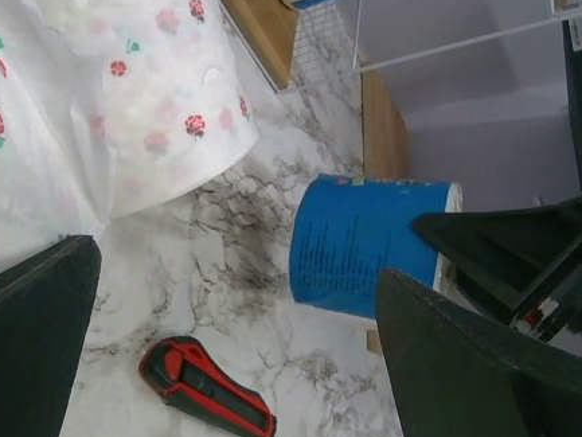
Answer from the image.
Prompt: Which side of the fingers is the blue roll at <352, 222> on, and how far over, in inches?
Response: right by 3.2

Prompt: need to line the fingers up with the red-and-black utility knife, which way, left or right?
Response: left

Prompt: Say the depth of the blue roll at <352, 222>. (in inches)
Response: 14.2

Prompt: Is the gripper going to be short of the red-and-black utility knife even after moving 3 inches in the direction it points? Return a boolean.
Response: false

